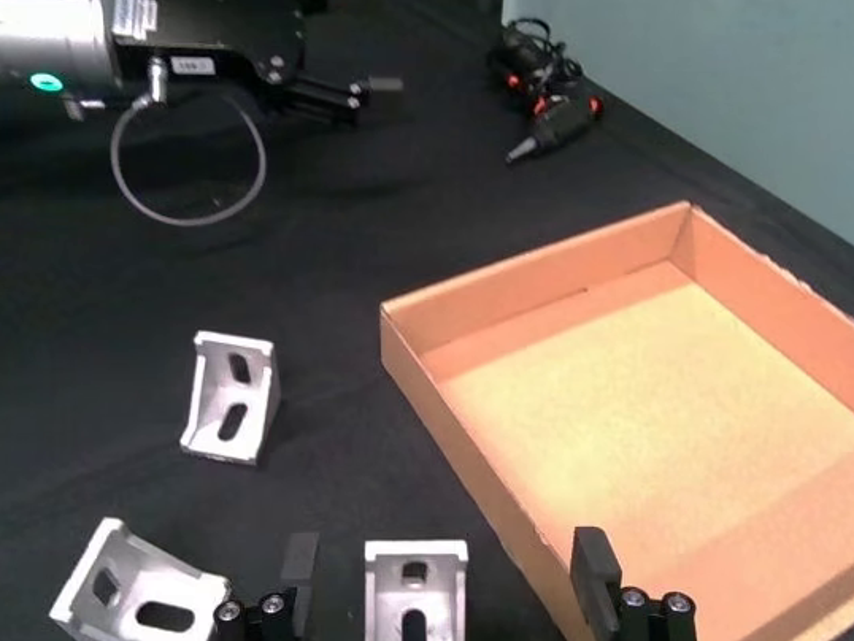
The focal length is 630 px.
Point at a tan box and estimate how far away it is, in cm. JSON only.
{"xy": [632, 378], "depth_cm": 31.9}
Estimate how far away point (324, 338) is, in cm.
33.4
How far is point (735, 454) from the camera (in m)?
0.288
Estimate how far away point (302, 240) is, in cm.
39.0
